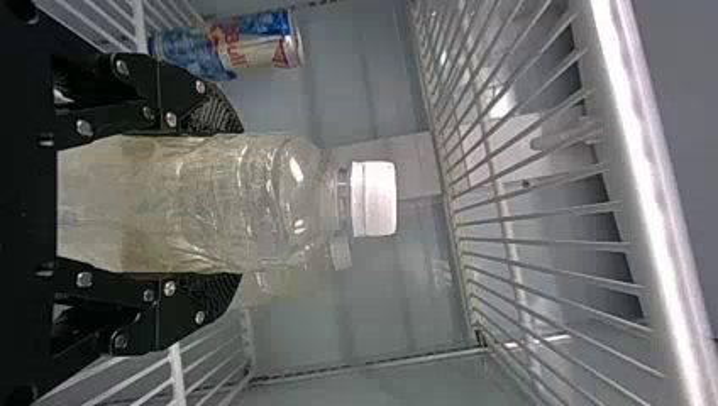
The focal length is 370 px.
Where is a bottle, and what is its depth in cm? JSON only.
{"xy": [222, 203], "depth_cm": 13.1}
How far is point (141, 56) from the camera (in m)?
0.118
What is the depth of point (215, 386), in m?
0.423
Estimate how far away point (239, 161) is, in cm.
13.4
